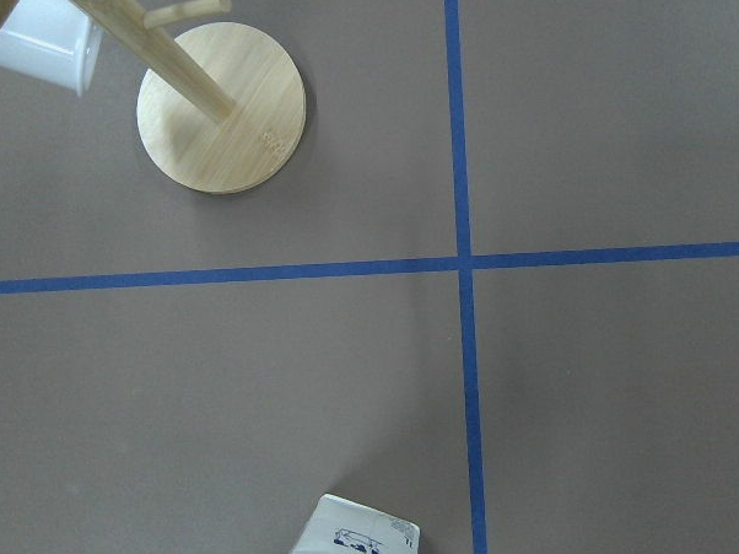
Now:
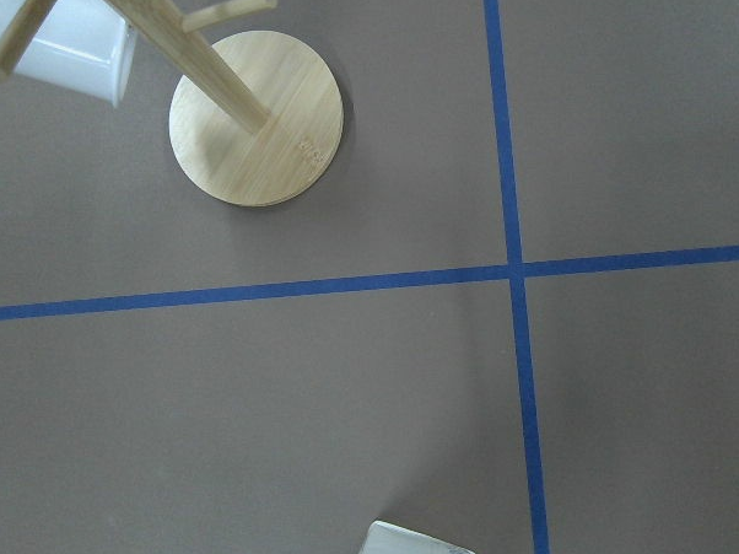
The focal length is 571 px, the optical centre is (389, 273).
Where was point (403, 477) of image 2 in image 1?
[352, 454]
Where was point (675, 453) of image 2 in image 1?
[605, 438]
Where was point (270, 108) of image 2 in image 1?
[235, 99]
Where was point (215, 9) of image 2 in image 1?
[174, 8]
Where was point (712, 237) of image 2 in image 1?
[648, 237]
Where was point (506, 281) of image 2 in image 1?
[455, 273]
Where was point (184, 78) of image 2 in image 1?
[150, 68]
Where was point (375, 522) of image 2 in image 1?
[324, 495]
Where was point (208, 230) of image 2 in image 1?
[172, 214]
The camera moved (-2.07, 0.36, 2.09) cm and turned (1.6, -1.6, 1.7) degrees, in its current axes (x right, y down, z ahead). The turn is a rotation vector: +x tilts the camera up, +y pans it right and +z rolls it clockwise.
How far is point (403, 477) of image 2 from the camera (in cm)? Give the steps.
In image 1: (352, 454)
Lens distortion: small
With the camera's turn undone = (352, 454) rotated by (-1.6, 1.6, -1.7) degrees = (373, 472)
Shift in x = 373 - 403 = -30 px
Pixels from centre = 373 - 389 = -16 px
Depth = (focal length * move right - pixels from centre * move ahead) / shift = (571 * (-2.07) - (-16) * 2.09) / (-30) = (-1181.97 - (-33.44)) / (-30) = -1148.53 / (-30) = 38.3 cm
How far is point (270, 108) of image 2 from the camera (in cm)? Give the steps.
In image 1: (235, 99)
Lens distortion: small
With the camera's turn undone = (235, 99) rotated by (-1.6, 1.6, -1.7) degrees = (248, 122)
Shift in x = 248 - 270 = -22 px
Pixels from centre = 248 - 389 = -141 px
Depth = (focal length * move right - pixels from centre * move ahead) / shift = (571 * (-2.07) - (-141) * 2.09) / (-22) = (-1181.97 - (-294.69)) / (-22) = -887.28 / (-22) = 40.3 cm
